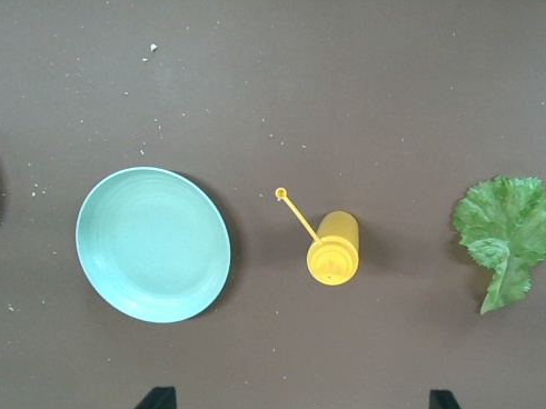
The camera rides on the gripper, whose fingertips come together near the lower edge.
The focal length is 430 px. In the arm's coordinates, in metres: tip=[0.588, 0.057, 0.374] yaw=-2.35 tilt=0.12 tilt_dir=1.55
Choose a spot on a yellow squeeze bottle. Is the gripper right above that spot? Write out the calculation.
Yellow squeeze bottle: pixel (333, 249)
Spot straight below the gripper: (343, 259)
Gap right in the picture ≈ -0.008 m
Gap up in the picture ≈ 0.009 m
Picture right, in the arm's axes = (cos(yaw), sin(yaw)) = (cos(-2.35), sin(-2.35)) = (-0.703, -0.711)
Picture up, in the arm's axes = (-sin(yaw), cos(yaw)) = (0.711, -0.703)
Move = gap right · picture right + gap up · picture up = -0.008 · (-0.703, -0.711) + 0.009 · (0.711, -0.703) = (0.012, -0.001) m
Goal = tip + move = (0.588, 0.057) + (0.012, -0.001) = (0.600, 0.056) m
Length of the move = √(0.012² + (-0.001)²) = 0.012 m
Lined up (within 0.02 m)? 0.012 < 0.02, so yes
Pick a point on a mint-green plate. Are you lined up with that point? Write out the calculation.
Mint-green plate: pixel (152, 245)
Spot straight below the gripper: (343, 259)
Gap right in the picture ≈ -0.252 m
Gap up in the picture ≈ -0.018 m, after correcting for the viewing angle (in raw pixels, the point is above the landing spot)
Picture right, in the arm's axes = (cos(yaw), sin(yaw)) = (cos(-2.35), sin(-2.35)) = (-0.703, -0.711)
Picture up, in the arm's axes = (-sin(yaw), cos(yaw)) = (0.711, -0.703)
Move = gap right · picture right + gap up · picture up = -0.252 · (-0.703, -0.711) + (-0.018) · (0.711, -0.703) = (0.164, 0.192) m
Goal = tip + move = (0.588, 0.057) + (0.164, 0.192) = (0.752, 0.249) m
Length of the move = √(0.164² + 0.192²) = 0.253 m
Lined up (within 0.02 m)? 0.253 ≥ 0.02, so no
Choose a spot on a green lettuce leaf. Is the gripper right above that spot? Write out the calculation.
Green lettuce leaf: pixel (509, 236)
Spot straight below the gripper: (343, 259)
Gap right in the picture ≈ 0.190 m
Gap up in the picture ≈ -0.005 m, after correcting for the viewing angle (in raw pixels, the point is above the landing spot)
Picture right, in the arm's axes = (cos(yaw), sin(yaw)) = (cos(-2.35), sin(-2.35)) = (-0.703, -0.711)
Picture up, in the arm's axes = (-sin(yaw), cos(yaw)) = (0.711, -0.703)
Move = gap right · picture right + gap up · picture up = 0.190 · (-0.703, -0.711) + (-0.005) · (0.711, -0.703) = (-0.137, -0.132) m
Goal = tip + move = (0.588, 0.057) + (-0.137, -0.132) = (0.451, -0.075) m
Length of the move = √((-0.137)² + (-0.132)²) = 0.190 m
Lined up (within 0.02 m)? 0.190 ≥ 0.02, so no
